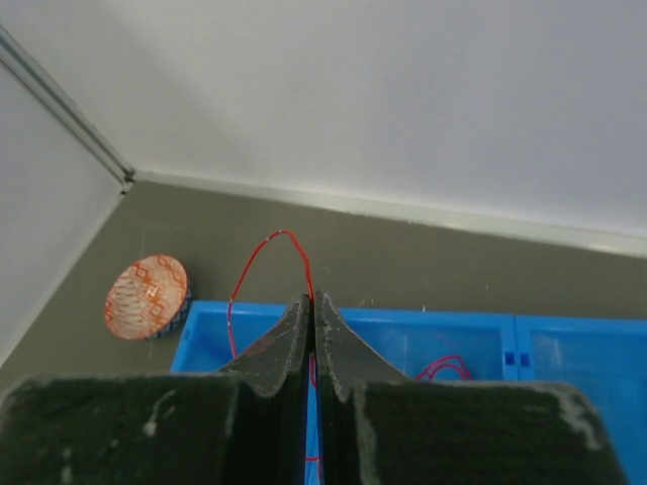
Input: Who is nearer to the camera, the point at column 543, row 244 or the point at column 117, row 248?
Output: The point at column 543, row 244.
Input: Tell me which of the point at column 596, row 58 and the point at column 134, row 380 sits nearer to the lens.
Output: The point at column 134, row 380.
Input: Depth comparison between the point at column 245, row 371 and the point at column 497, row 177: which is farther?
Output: The point at column 497, row 177.
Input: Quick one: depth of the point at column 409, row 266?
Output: About 49.9 centimetres.
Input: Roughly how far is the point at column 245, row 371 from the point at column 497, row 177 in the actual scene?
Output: About 45.2 centimetres.
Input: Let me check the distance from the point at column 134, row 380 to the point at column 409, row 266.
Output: About 48.2 centimetres.
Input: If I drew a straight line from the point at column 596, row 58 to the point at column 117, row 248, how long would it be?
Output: About 66.8 centimetres.
